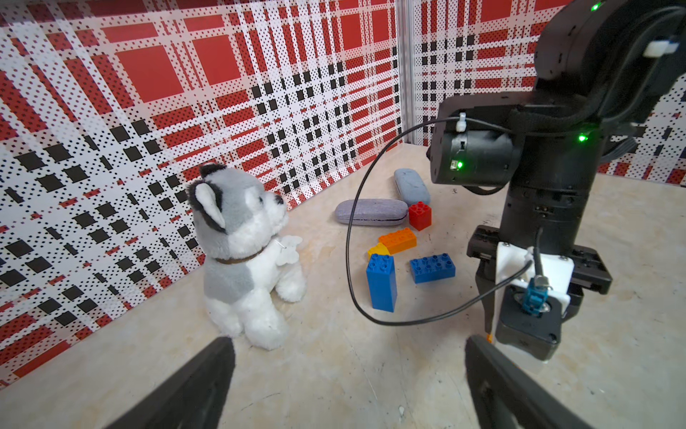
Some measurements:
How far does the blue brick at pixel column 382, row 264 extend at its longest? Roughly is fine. 8 cm
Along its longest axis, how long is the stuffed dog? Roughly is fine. 23 cm
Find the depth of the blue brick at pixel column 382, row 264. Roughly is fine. 32 cm
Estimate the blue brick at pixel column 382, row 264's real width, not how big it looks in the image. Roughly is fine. 4 cm
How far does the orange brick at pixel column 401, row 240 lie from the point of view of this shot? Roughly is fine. 44 cm
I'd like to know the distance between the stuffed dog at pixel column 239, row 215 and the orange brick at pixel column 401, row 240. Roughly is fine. 28 cm
